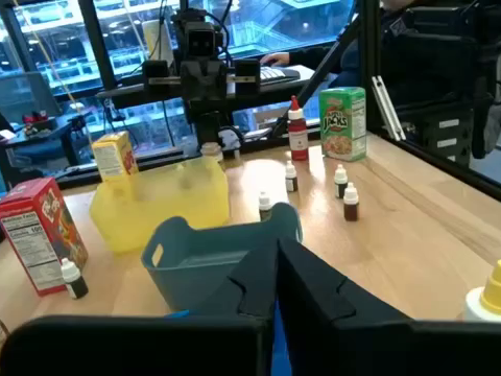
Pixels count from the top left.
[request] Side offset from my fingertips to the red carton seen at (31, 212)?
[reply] Left by 23.5 cm.
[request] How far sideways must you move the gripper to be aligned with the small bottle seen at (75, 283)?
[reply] Left by 19.7 cm.
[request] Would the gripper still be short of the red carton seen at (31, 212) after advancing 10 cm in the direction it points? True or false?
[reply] True.
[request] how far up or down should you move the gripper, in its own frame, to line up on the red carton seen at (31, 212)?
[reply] Down by 8.7 cm.
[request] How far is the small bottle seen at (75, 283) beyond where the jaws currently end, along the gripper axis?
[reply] 22.0 cm.
